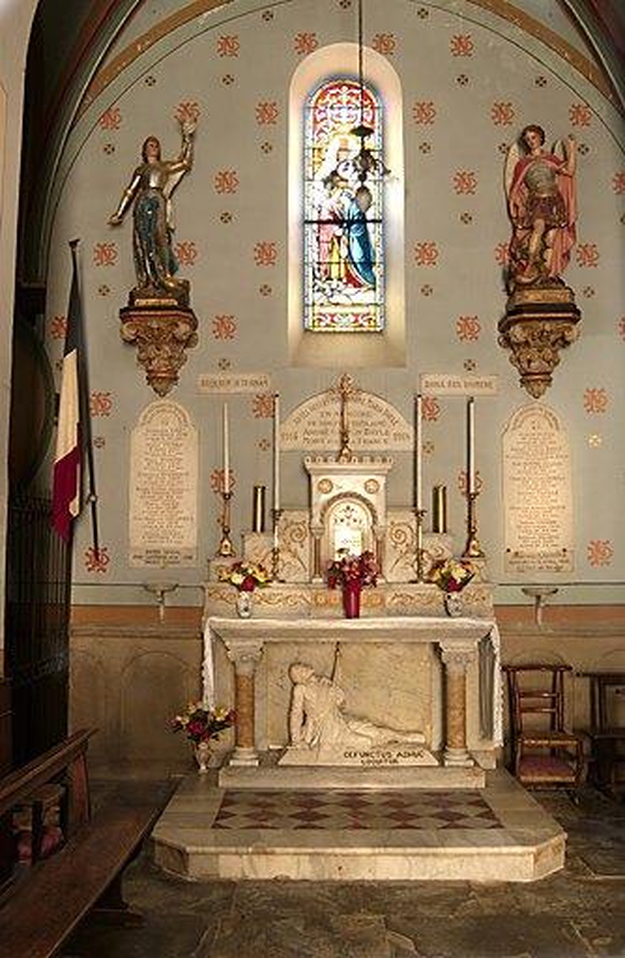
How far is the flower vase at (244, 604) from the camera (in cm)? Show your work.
Opposite edges: (244, 590), (244, 618)
Actual size ≈ 23.6 cm
Size in the image = 618 - 590 = 28 px
Focal length ≈ 1020 px
Distance = focal length × actual size / size in the image = 1020 × 23.6 / 28 = 859.7 cm
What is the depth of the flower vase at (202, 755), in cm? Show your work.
Opposite edges: (199, 743), (206, 773)
Actual size ≈ 25.3 cm
Size in the image = √((206 - 199)² + (773 - 743)²) = 31 px
Distance = focal length × actual size / size in the image = 1020 × 25.3 / 31 = 832.5 cm
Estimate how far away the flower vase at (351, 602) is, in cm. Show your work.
Opposite edges: (352, 581), (352, 619)
Actual size ≈ 32.0 cm
Size in the image = 619 - 581 = 38 px
Distance = focal length × actual size / size in the image = 1020 × 32.0 / 38 = 858.9 cm
